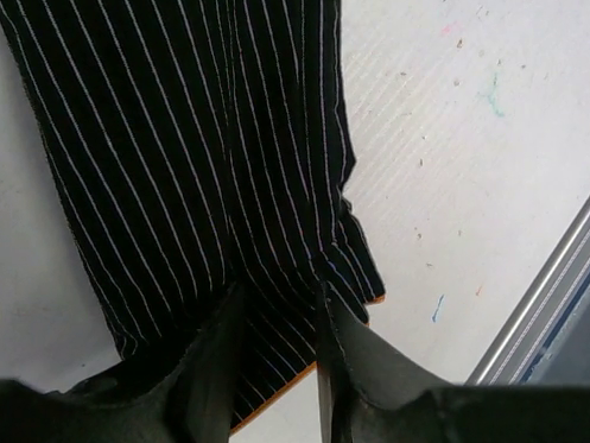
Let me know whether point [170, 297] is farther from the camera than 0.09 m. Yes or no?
yes

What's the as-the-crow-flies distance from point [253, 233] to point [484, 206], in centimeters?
Looks like 14.4 cm.

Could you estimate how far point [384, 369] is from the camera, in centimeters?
The depth is 8.0 cm.

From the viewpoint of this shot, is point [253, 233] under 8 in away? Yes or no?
yes

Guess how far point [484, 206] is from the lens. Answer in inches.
Its depth is about 9.4 in.

